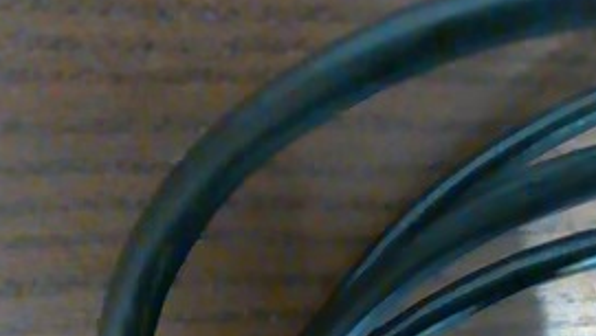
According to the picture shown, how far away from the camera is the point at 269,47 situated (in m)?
0.08

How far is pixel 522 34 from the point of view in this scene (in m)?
0.08

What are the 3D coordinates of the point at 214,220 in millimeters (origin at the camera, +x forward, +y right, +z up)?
(87, -9, -6)

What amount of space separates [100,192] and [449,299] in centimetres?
4.1

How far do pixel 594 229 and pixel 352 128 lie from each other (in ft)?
0.11

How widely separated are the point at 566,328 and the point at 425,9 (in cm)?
5.0

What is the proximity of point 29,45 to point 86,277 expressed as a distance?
0.03m

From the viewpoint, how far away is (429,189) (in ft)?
0.29

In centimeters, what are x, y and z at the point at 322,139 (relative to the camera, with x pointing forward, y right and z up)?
(8.6, 0.3, 0.3)

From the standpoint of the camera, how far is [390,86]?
3.26 inches

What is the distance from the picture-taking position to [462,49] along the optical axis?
0.08m

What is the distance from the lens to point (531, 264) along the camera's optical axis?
83 millimetres

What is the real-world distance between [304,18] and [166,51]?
0.01m

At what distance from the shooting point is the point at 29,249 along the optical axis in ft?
0.28

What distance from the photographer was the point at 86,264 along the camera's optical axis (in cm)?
8.7

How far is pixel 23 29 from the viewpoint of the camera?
81mm

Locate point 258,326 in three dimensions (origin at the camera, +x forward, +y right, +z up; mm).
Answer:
(90, -5, -20)
